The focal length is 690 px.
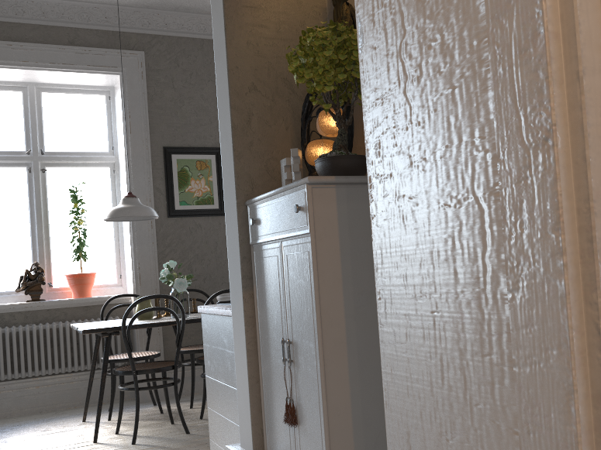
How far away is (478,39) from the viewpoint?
0.70m

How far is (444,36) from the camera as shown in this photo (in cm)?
76

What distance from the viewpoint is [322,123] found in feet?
8.33

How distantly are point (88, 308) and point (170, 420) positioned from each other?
5.21 ft

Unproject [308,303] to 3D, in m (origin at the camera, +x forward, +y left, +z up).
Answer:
(2.23, -0.03, -0.25)

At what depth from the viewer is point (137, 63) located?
238 inches

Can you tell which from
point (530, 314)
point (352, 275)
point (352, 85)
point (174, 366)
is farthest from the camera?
point (174, 366)

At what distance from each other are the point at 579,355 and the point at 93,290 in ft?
19.4

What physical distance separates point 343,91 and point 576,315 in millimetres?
1940

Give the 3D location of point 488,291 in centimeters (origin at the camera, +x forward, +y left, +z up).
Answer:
(70, -20, -7)

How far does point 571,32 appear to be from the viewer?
1.98 feet

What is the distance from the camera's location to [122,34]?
6.05 metres

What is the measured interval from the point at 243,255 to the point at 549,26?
220 centimetres

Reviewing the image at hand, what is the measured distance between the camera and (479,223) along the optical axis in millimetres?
712

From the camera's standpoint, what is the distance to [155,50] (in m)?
6.15

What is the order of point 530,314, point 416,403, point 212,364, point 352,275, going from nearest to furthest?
point 530,314
point 416,403
point 352,275
point 212,364

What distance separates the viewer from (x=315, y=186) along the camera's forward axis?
218cm

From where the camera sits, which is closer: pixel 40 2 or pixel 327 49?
pixel 327 49

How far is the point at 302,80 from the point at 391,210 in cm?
149

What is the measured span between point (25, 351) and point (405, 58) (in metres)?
5.59

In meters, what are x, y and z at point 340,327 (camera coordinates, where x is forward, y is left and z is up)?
(2.17, -0.13, -0.33)

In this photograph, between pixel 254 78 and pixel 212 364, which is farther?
pixel 212 364

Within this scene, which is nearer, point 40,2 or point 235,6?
point 235,6
